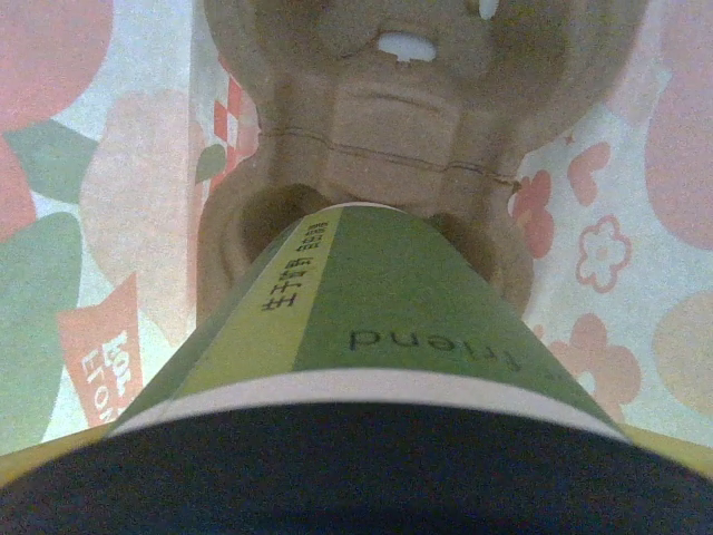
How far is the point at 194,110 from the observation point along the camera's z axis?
0.528ft

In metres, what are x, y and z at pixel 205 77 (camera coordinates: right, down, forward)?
(-0.053, -0.069, 0.157)

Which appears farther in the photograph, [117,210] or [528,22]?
[117,210]

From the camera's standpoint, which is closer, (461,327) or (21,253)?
(461,327)

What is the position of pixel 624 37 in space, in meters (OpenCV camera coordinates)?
(0.094, -0.079, 0.149)

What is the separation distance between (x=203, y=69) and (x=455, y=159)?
9.7cm

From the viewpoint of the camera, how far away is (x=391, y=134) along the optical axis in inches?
6.15

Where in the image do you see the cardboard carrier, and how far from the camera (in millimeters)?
[401,112], 154 millimeters

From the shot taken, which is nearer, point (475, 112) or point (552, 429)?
point (552, 429)

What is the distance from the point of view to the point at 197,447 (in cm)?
4.8

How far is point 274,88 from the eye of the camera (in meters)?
0.15

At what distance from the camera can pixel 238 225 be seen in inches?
6.59

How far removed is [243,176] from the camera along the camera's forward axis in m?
0.16

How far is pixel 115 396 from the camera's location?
0.664ft

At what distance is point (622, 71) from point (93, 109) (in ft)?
0.64

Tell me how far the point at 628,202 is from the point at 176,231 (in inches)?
7.16

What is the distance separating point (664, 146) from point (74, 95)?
223 millimetres

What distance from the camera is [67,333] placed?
7.60 inches
